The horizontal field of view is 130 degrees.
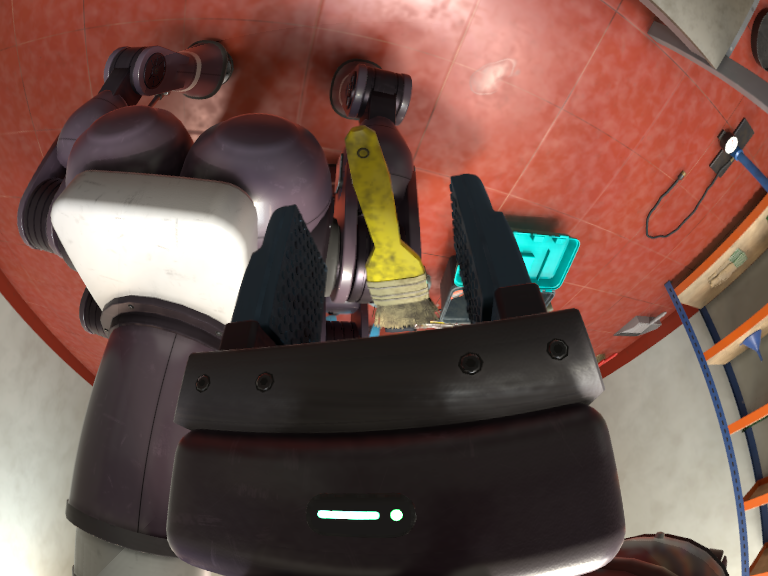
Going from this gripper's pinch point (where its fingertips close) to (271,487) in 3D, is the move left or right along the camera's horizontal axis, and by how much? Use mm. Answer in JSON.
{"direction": "left", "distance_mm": 20}

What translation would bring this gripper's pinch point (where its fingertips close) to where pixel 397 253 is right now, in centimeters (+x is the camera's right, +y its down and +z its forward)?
(0.9, 0.2, 7.9)

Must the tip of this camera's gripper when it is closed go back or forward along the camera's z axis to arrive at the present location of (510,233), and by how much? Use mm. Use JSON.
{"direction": "back", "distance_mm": 41}

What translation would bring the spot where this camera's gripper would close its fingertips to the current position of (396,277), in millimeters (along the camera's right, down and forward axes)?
(9, 17, 96)

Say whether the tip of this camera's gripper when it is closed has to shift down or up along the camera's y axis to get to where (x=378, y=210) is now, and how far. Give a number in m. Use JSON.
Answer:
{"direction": "up", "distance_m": 0.019}

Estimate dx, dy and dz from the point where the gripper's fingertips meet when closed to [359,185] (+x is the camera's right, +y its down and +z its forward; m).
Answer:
(-0.012, -0.029, 0.040)

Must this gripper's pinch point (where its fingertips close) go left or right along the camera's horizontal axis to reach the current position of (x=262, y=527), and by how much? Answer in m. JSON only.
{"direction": "left", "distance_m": 0.021}

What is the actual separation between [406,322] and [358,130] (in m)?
0.162

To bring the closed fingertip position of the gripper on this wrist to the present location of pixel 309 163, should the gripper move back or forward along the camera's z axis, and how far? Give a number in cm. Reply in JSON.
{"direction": "forward", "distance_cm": 13.8}

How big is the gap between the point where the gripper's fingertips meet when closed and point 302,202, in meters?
0.163

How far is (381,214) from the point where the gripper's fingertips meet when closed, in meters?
0.058

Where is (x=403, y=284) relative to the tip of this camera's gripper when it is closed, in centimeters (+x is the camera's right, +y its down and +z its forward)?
(1.4, 2.1, 10.0)

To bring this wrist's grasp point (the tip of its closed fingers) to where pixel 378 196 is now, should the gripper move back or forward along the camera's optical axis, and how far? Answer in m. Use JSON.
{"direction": "forward", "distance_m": 0.045}

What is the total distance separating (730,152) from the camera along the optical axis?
62.8cm

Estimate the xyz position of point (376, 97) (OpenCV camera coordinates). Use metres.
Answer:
(-0.009, -0.241, 0.382)

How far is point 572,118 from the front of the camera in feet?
2.276

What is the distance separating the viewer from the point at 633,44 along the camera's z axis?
0.500 m

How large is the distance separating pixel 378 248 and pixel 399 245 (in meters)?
0.013

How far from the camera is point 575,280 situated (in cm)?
123.1

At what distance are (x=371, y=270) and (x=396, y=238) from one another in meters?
0.032
